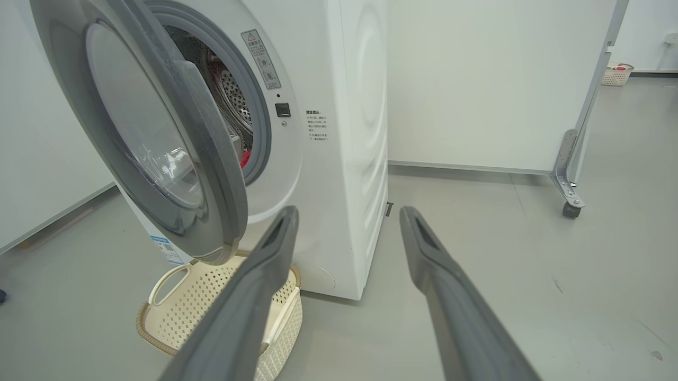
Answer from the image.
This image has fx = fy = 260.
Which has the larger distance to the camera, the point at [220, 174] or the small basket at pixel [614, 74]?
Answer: The small basket at pixel [614, 74]
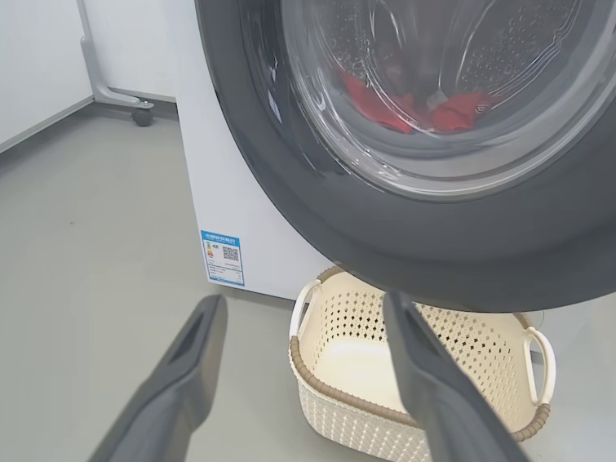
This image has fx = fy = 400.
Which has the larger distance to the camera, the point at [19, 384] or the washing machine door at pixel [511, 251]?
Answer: The point at [19, 384]
